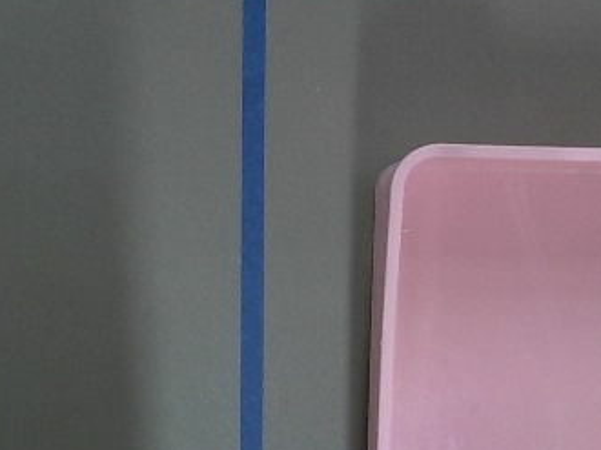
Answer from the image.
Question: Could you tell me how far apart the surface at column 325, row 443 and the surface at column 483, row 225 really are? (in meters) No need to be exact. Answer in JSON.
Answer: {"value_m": 0.12}

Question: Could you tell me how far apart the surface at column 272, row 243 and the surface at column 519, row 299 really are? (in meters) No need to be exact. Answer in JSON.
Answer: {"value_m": 0.11}

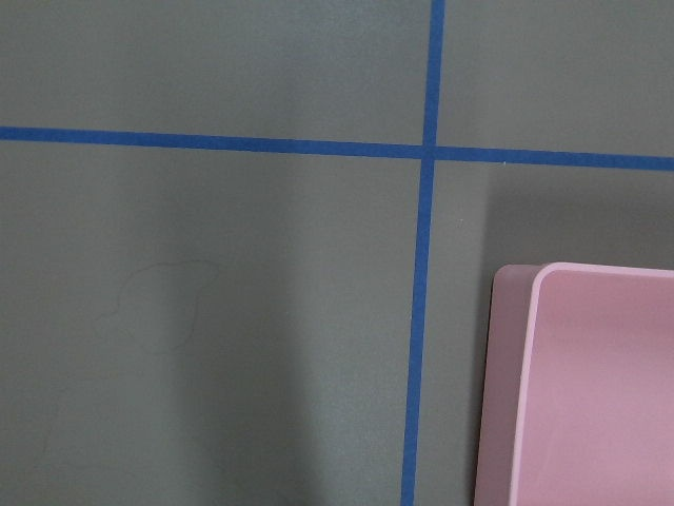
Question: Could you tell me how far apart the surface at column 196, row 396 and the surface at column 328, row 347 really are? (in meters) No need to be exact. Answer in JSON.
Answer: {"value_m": 0.11}

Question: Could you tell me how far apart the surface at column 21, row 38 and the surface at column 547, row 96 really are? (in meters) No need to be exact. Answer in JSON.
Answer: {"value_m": 0.40}

